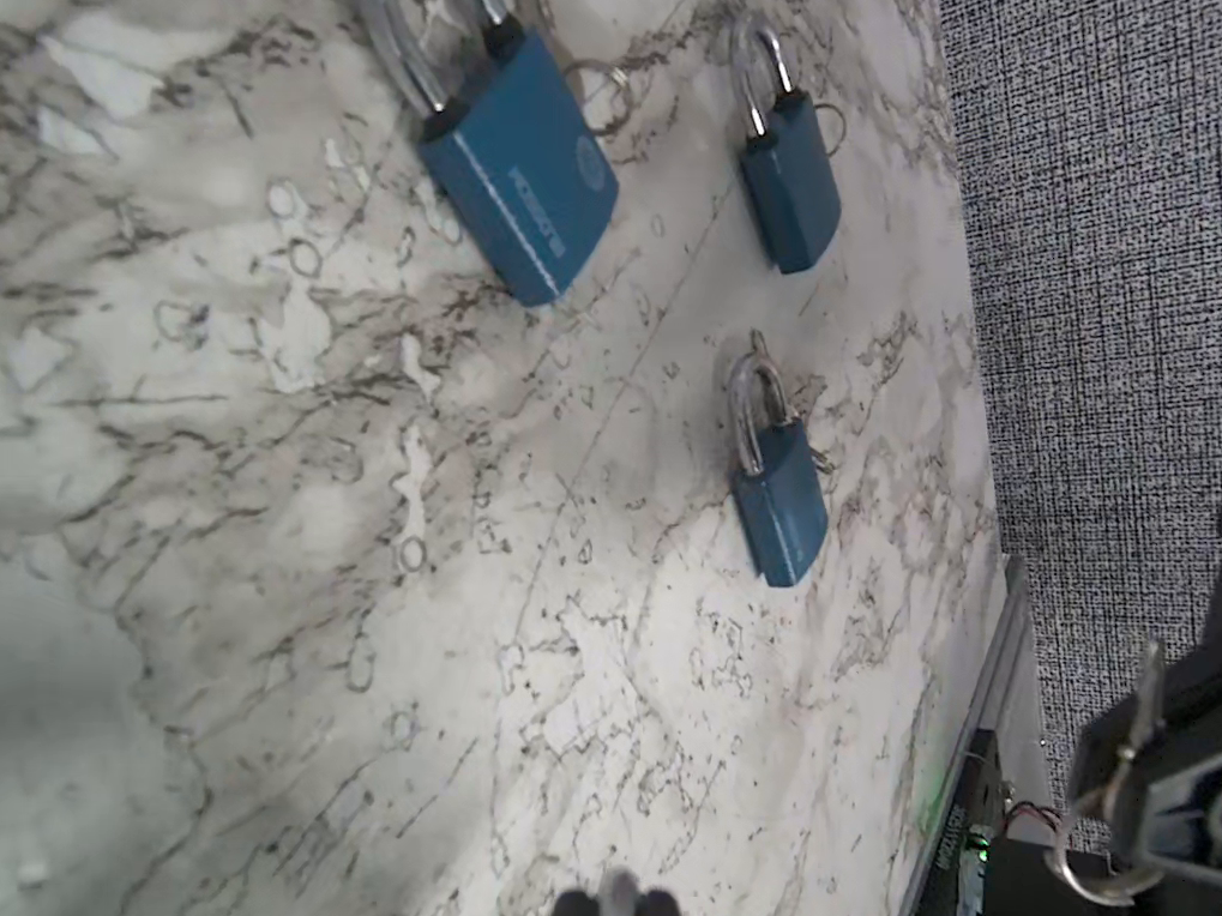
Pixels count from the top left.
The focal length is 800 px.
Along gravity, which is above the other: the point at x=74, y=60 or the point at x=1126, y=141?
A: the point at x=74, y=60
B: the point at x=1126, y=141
B
